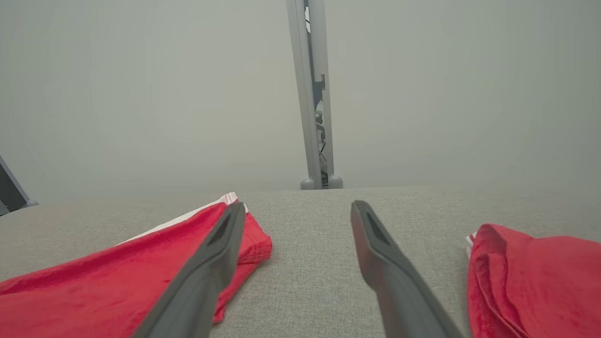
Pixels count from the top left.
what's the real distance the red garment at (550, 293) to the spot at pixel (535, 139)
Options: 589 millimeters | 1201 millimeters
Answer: 589 millimeters
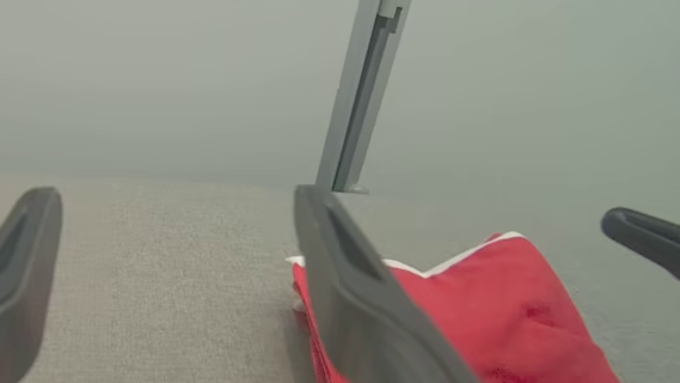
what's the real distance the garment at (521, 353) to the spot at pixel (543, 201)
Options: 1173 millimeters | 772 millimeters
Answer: 772 millimeters
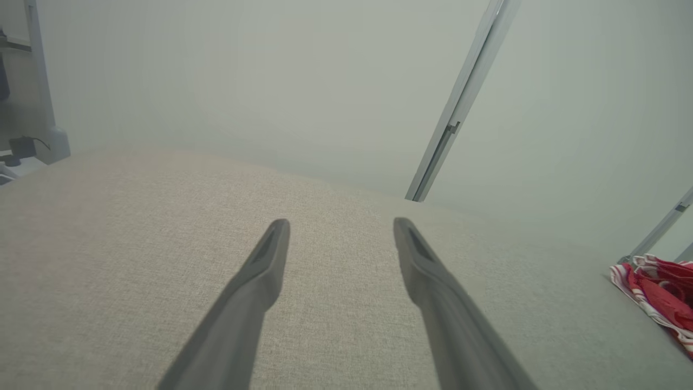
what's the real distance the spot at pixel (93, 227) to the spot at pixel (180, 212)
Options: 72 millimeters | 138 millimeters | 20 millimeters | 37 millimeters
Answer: 72 millimeters
